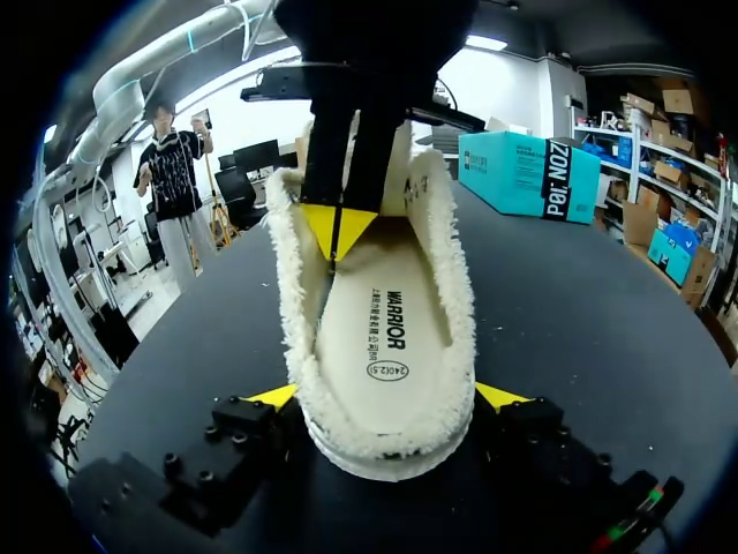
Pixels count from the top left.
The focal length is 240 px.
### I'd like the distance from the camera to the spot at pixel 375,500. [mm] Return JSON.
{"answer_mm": 71}

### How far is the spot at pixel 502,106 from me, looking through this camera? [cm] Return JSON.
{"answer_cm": 232.5}

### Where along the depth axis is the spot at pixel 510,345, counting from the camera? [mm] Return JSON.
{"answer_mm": 134}

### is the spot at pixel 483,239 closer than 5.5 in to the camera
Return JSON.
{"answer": false}

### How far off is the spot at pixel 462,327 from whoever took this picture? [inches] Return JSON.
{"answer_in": 3.2}

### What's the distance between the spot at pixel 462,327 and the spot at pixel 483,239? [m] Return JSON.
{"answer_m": 0.227}

